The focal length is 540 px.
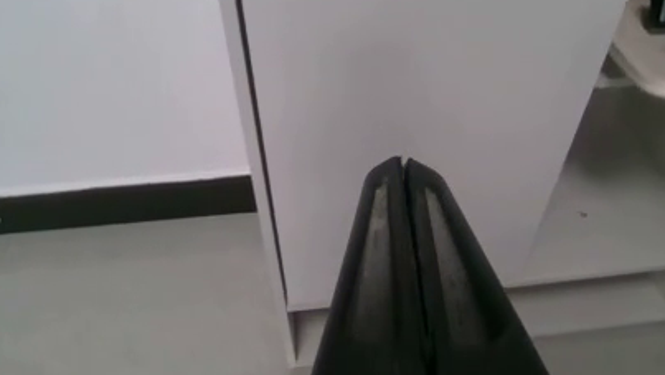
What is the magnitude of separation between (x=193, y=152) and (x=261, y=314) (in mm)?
184

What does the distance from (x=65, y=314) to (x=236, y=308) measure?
175 millimetres

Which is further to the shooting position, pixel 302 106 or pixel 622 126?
pixel 622 126

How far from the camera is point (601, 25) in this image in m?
0.278

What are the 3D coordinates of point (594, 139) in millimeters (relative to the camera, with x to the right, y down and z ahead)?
(271, -50, 545)

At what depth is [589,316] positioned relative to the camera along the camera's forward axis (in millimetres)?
549

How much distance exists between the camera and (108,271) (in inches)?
23.26

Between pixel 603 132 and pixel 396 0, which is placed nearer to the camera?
pixel 396 0

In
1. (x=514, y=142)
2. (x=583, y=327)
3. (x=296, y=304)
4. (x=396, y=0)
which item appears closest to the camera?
(x=396, y=0)

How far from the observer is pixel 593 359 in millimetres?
527

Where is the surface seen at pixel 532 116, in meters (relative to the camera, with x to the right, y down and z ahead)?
(0.119, -0.042, 0.317)

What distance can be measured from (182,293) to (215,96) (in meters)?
0.208

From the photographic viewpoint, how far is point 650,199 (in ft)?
1.624

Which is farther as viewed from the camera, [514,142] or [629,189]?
[629,189]

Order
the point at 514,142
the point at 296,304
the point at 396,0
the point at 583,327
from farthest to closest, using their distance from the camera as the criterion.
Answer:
the point at 583,327 > the point at 296,304 > the point at 514,142 > the point at 396,0

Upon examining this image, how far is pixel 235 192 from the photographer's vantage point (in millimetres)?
611

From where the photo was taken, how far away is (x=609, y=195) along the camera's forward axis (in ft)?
1.642

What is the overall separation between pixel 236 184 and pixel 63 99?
0.615ft

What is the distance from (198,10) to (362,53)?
25.5 cm

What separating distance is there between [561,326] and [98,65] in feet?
1.707

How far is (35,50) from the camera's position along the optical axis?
19.32 inches

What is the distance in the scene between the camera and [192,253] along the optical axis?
60.3 cm

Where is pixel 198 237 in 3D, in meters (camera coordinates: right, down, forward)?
(-0.151, 0.056, 0.617)
